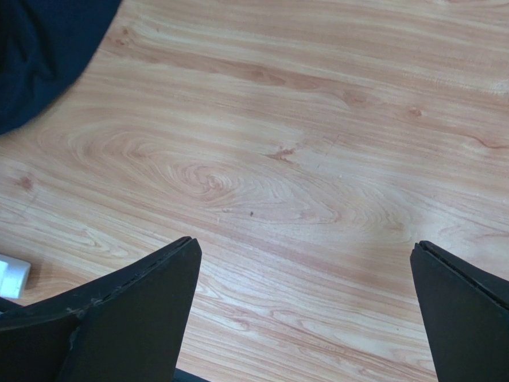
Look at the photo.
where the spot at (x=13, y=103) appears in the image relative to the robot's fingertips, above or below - above
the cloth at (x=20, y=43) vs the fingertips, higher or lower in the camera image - higher
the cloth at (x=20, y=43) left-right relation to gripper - left
